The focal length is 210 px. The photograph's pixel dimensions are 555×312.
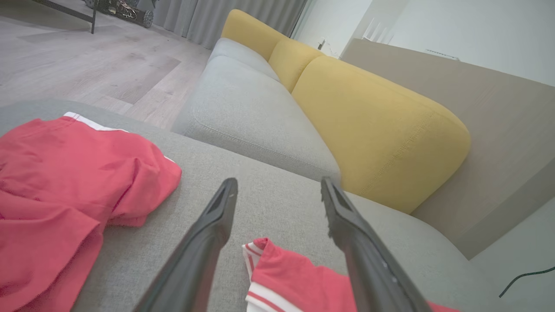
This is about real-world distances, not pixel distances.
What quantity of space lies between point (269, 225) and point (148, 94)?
128.6 centimetres

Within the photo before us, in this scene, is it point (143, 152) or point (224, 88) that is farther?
point (224, 88)

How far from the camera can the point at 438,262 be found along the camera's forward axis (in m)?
0.453

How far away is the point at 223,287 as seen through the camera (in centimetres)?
20.5

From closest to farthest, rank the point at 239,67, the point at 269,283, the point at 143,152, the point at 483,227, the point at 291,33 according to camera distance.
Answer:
the point at 269,283 → the point at 143,152 → the point at 483,227 → the point at 239,67 → the point at 291,33

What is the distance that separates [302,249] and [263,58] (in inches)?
95.15

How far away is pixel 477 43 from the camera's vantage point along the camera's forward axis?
105.4 centimetres

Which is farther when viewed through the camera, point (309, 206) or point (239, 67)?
point (239, 67)

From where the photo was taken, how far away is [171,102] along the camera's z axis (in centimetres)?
128.3

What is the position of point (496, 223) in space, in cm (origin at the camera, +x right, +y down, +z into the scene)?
(74.1, 19.7, 68.4)

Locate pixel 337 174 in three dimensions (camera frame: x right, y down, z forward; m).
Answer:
(0.212, 0.031, 0.748)

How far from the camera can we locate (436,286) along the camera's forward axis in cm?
37.0

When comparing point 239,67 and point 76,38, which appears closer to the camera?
point 239,67

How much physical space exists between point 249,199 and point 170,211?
0.116 metres

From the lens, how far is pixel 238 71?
1.119 m

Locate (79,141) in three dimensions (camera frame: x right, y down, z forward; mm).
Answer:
(-256, -32, 264)

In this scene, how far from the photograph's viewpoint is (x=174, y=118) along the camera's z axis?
115.0 cm

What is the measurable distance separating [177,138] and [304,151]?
40.0 centimetres

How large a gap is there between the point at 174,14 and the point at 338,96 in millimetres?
3130

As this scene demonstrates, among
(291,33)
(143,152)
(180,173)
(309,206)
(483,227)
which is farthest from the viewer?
(291,33)

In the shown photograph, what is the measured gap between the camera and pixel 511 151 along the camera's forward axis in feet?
2.079

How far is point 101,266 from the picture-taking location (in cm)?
17.2

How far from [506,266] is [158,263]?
1130 millimetres
